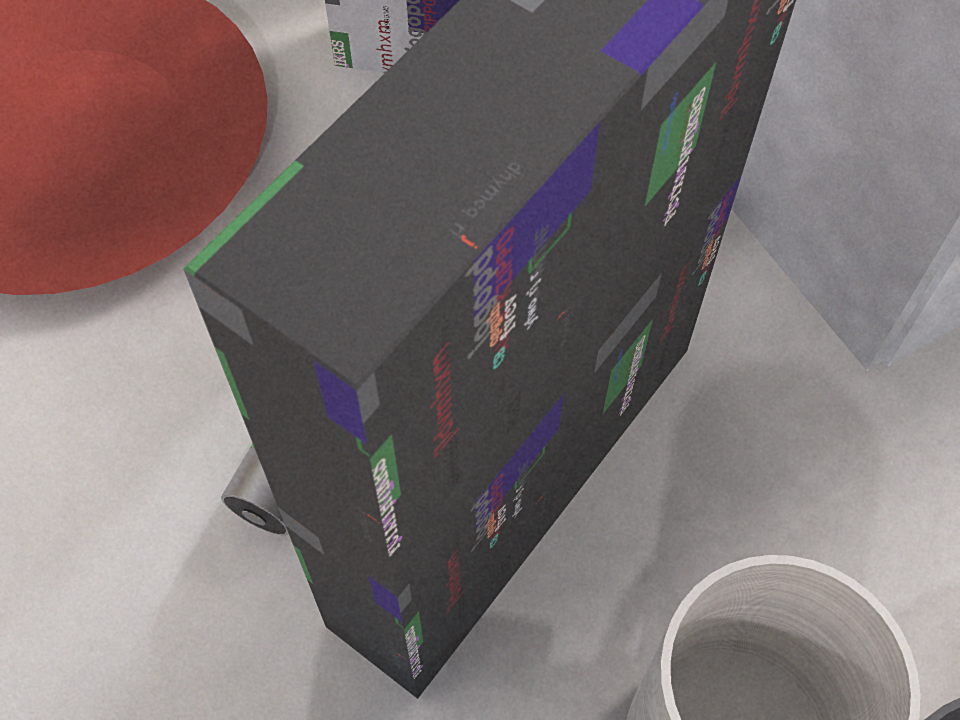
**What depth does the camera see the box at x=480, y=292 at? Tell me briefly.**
The depth is 0.28 m.

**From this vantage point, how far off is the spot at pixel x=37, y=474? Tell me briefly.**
Estimated at 0.55 m.

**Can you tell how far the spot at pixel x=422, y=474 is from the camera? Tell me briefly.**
Estimated at 0.33 m.

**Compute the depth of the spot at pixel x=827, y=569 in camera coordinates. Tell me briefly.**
Estimated at 0.41 m.

